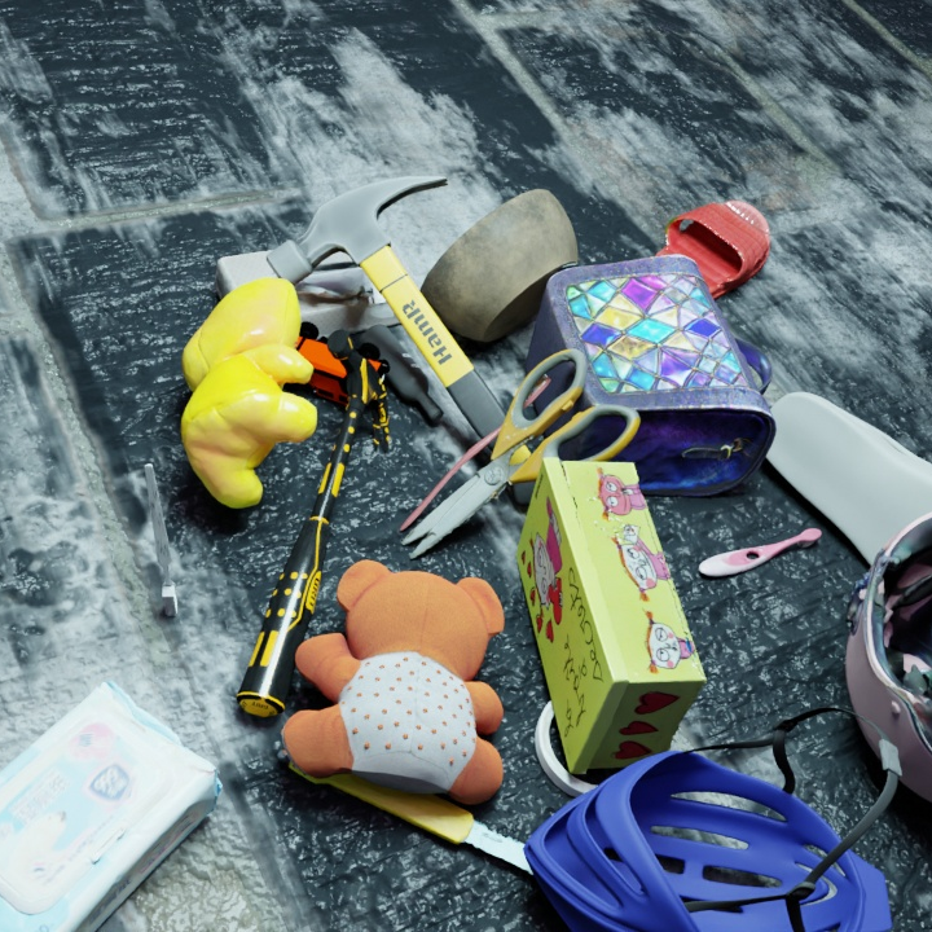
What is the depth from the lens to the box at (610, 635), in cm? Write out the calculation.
Edge pixels: (557, 458), (631, 763)
Real size across the view ≈ 24.1 cm
Apparent size = √((631 − 557)² + (763 − 458)²) = 314 px
Focal length ≈ 1190 px
Depth = focal length × real size / apparent size = 1190 × 24.1 / 314 = 91.3 cm
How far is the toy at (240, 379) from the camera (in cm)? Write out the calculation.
Edge pixels: (249, 282), (249, 507)
Real size across the view ≈ 18.4 cm
Apparent size = 507 − 282 = 225 px
Depth = focal length × real size / apparent size = 1190 × 18.4 / 225 = 97.3 cm
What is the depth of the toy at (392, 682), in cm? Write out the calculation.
Edge pixels: (380, 563), (382, 785)
Real size across the view ≈ 16.2 cm
Apparent size = √((382 − 380)² + (785 − 563)²) = 222 px
Depth = focal length × real size / apparent size = 1190 × 16.2 / 222 = 86.8 cm
